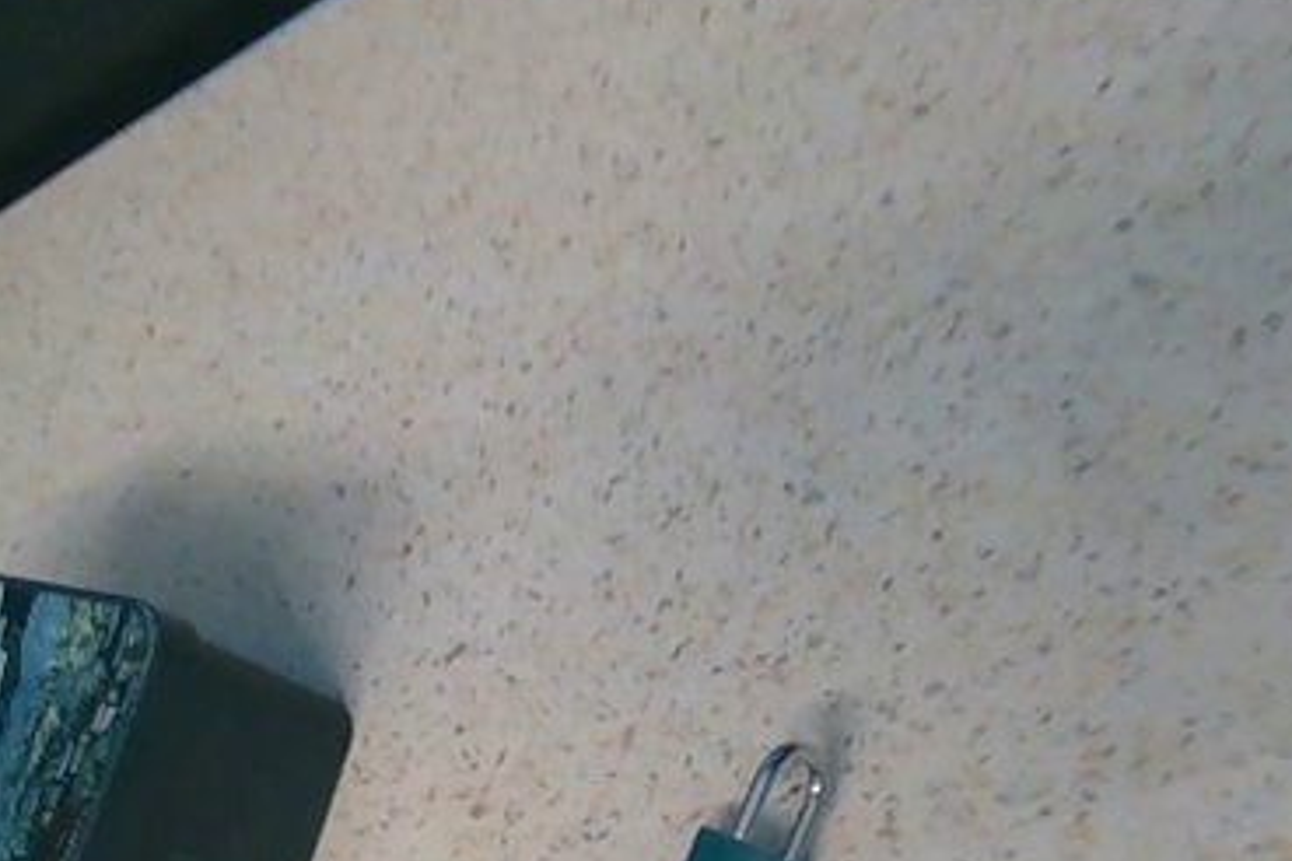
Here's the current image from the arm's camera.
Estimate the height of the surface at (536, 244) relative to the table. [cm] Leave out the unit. 0.0
